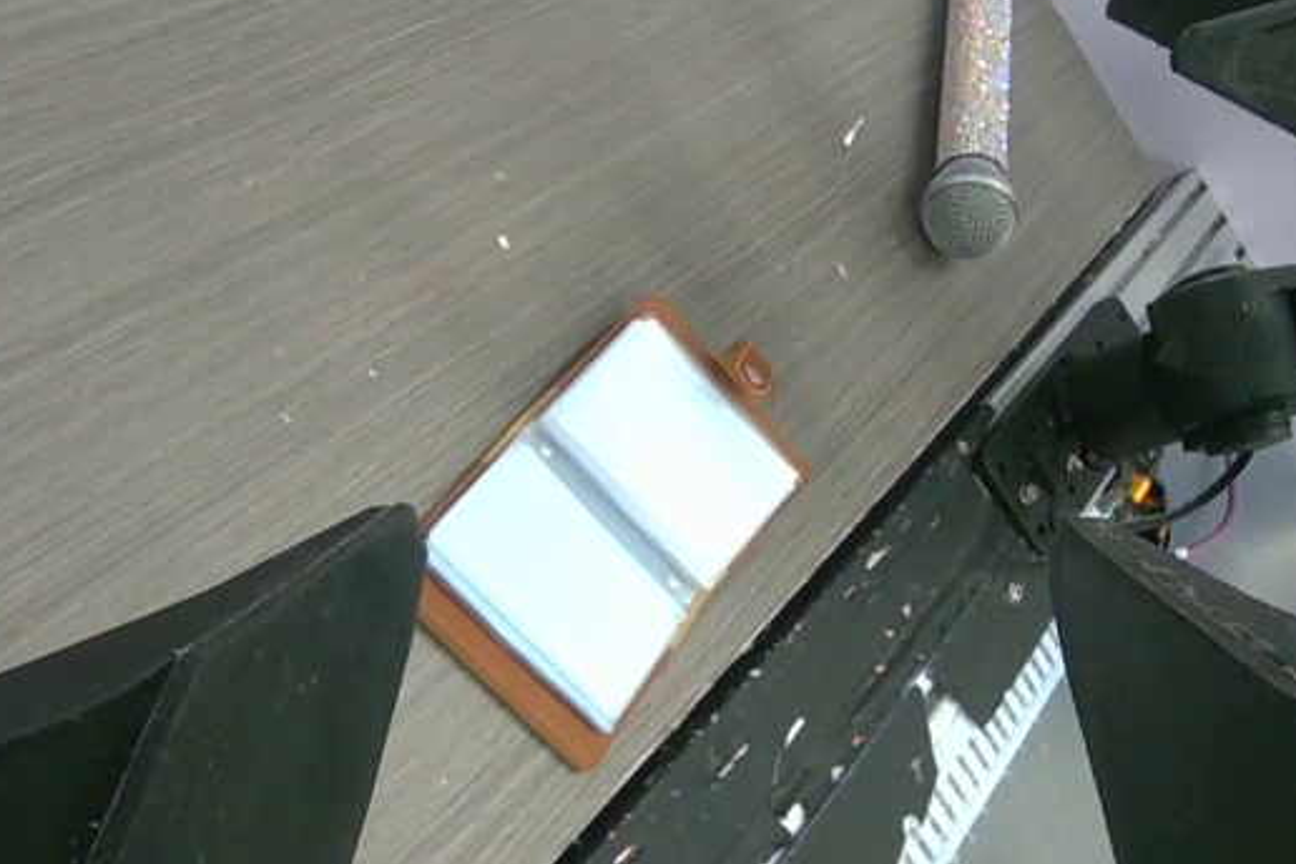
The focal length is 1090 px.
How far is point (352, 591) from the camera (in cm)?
12.2
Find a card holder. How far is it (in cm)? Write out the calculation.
Location: (636, 480)
Endpoints: (483, 682), (724, 354)
Span in the image = sqrt((724 - 483)^2 + (682 - 354)^2) = 407 px
Physical span ≈ 15.8 cm
Distance from the camera = focal length * physical span / span in the image = 1090 * 15.8 / 407 = 42.3 cm
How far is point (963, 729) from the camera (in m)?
0.502
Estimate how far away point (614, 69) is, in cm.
49.6
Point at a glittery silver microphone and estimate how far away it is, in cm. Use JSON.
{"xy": [968, 204], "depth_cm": 56.6}
